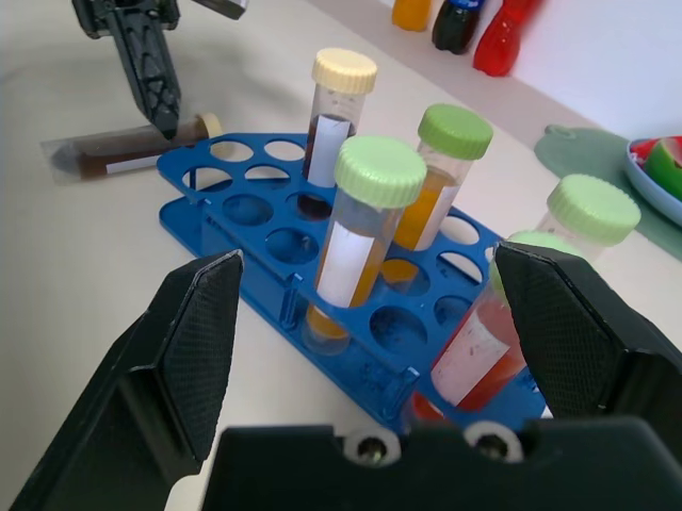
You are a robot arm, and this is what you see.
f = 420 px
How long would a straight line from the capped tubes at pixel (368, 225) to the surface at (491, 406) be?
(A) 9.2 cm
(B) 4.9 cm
(A) 9.2 cm
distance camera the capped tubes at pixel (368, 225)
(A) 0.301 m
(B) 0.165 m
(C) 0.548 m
(B) 0.165 m
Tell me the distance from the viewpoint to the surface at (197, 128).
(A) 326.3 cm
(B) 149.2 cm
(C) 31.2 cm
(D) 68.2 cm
(C) 31.2 cm
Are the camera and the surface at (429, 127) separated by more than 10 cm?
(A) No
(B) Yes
(B) Yes
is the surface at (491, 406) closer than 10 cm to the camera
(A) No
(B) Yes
(A) No
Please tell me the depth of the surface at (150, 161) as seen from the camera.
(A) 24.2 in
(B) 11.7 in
(B) 11.7 in
